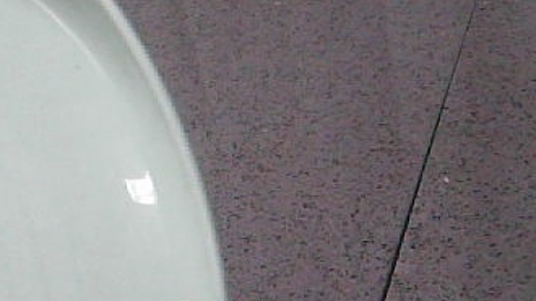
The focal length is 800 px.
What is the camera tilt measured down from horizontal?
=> 35 degrees
